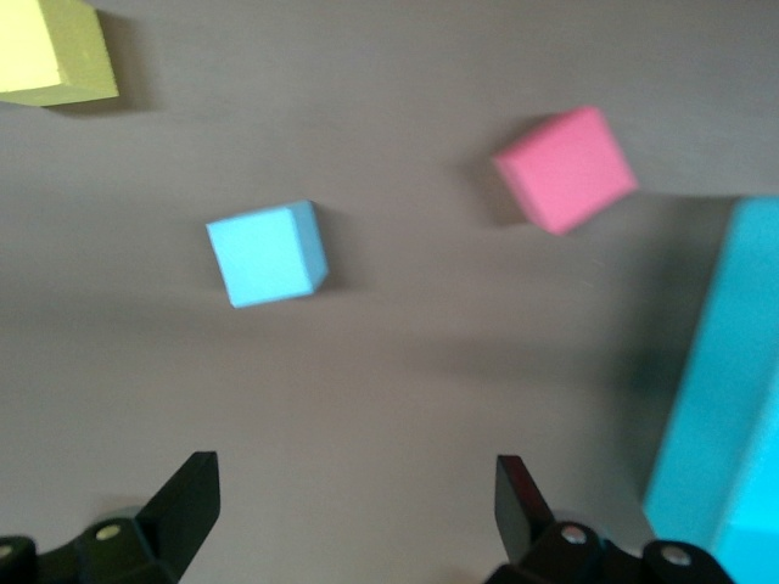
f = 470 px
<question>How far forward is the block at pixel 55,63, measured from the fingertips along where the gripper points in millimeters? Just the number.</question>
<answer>152</answer>
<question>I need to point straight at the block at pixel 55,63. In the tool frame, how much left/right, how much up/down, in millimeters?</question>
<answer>198 left and 187 up</answer>
